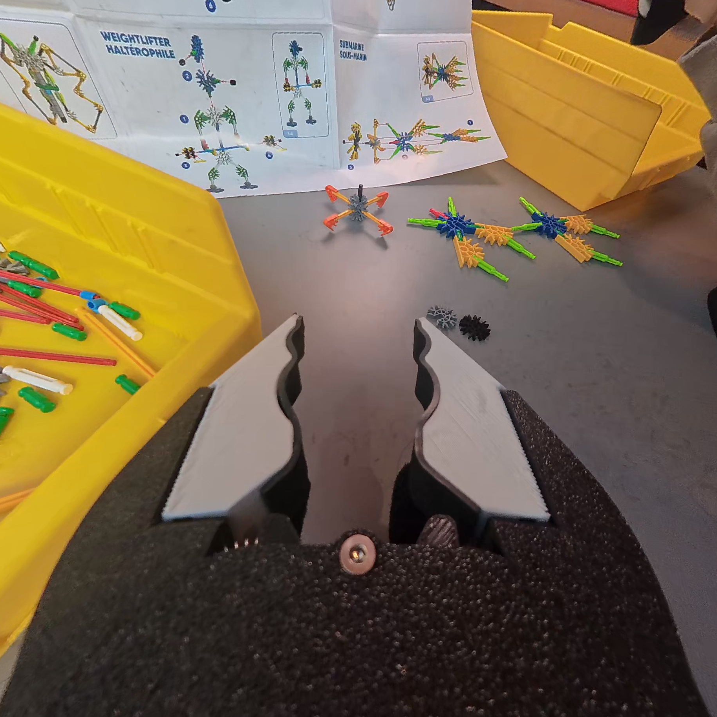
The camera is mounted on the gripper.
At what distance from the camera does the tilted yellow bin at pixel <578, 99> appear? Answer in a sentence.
I'd estimate 304 mm.
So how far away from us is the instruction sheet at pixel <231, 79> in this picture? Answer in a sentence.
The depth is 266 mm.
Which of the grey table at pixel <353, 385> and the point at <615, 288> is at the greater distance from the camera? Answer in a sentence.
The point at <615, 288> is further away.
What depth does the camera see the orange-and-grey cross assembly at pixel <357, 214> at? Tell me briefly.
284 mm, roughly.
